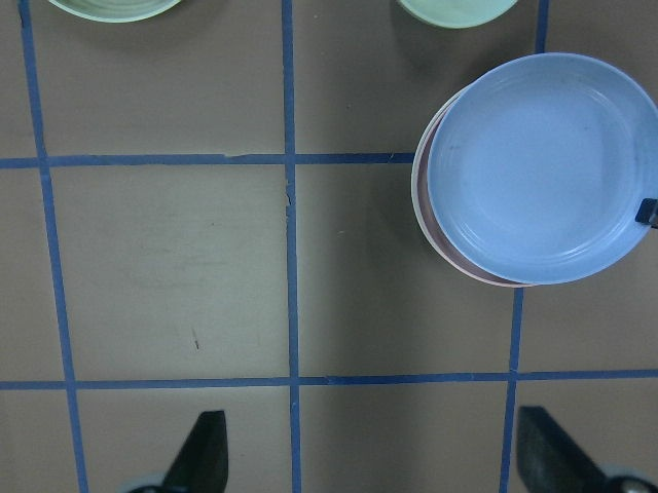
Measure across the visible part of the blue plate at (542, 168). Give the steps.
Physical size ≈ 20.0 cm
Opposite edges: (542, 54), (542, 282)
Apparent size = 282 − 54 = 228 px
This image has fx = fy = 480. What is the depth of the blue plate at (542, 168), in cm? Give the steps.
Depth = focal length × physical size ÷ apparent size = 480 × 20.0 ÷ 228 = 42.1 cm
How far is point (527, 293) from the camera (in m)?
0.511
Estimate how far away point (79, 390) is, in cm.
51.8
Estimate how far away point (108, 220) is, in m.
0.477
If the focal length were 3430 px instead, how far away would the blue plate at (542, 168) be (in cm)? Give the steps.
Depth = focal length × physical size ÷ apparent size = 3430 × 20.0 ÷ 228 = 300.9 cm
